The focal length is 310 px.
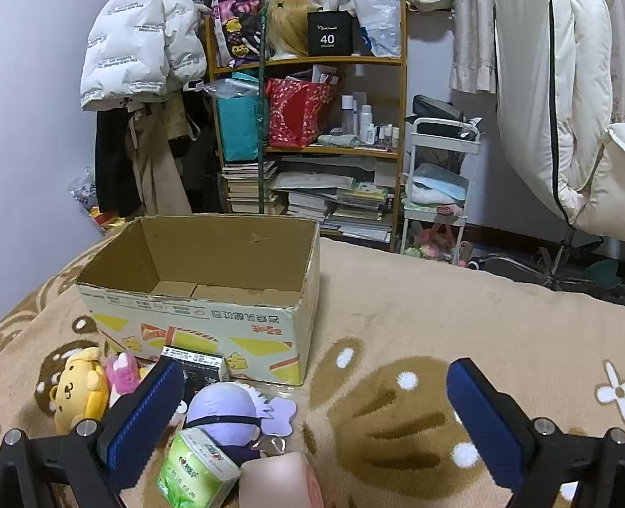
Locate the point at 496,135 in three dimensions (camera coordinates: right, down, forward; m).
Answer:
(0.734, -0.487, 1.035)

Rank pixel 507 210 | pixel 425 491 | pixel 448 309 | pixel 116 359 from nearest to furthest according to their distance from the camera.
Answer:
pixel 425 491, pixel 116 359, pixel 448 309, pixel 507 210

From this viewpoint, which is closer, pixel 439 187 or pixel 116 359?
pixel 116 359

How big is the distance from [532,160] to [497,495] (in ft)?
2.176

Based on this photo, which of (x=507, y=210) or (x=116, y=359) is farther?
(x=507, y=210)

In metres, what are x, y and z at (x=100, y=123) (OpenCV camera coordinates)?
(-0.803, -0.508, 0.910)

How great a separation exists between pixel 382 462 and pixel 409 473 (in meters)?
0.026

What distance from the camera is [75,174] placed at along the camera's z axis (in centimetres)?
103.3

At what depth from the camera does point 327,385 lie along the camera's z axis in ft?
0.965

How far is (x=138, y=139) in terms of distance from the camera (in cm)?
100.4

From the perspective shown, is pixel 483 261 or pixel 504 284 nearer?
pixel 504 284

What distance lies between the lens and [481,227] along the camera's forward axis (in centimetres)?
125.3

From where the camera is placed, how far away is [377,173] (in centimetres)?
110.4

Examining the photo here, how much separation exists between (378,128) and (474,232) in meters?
0.643

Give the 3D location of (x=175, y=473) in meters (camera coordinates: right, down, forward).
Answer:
(-0.102, 0.160, 0.171)

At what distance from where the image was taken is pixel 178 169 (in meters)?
1.159

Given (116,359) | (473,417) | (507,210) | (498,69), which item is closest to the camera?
(473,417)

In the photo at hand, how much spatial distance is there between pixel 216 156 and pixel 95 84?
62.9cm

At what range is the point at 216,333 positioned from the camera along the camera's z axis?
25.9 centimetres

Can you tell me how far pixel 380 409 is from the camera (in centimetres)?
26.8

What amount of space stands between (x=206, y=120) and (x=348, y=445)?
133.0 centimetres

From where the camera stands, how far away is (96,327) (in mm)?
346

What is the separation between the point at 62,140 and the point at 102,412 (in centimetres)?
127.1
